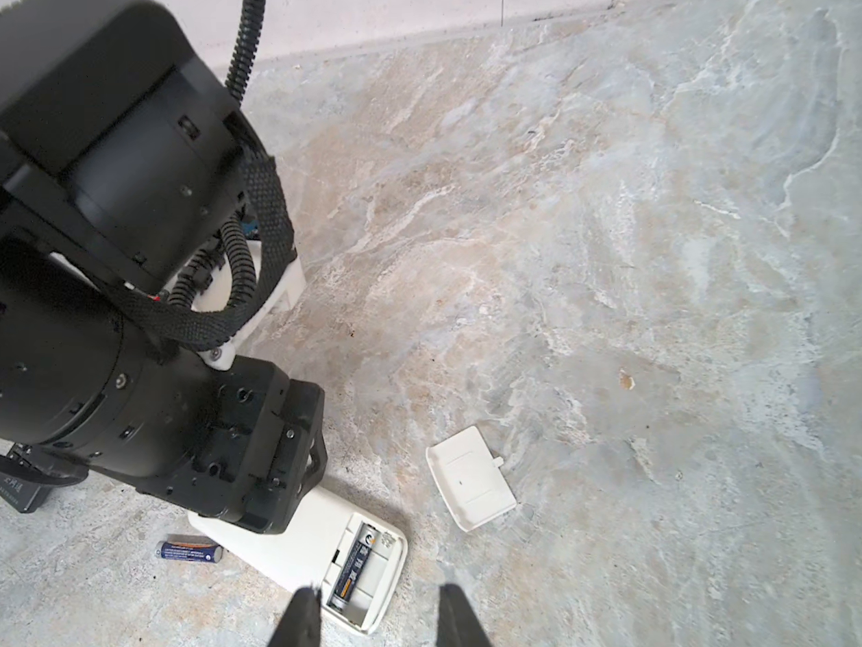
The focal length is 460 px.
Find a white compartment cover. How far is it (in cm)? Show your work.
Position in the image: (471, 487)
Edge pixels: (441, 494), (501, 462)
Size in the image = sqrt((501 - 441)**2 + (494 - 462)**2) = 68 px
Real size ~ 4.0 cm
Distance = focal length * real size / size in the image = 460 * 4.0 / 68 = 27.1 cm
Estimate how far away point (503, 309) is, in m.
0.308
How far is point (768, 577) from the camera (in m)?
0.224
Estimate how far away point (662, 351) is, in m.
0.274
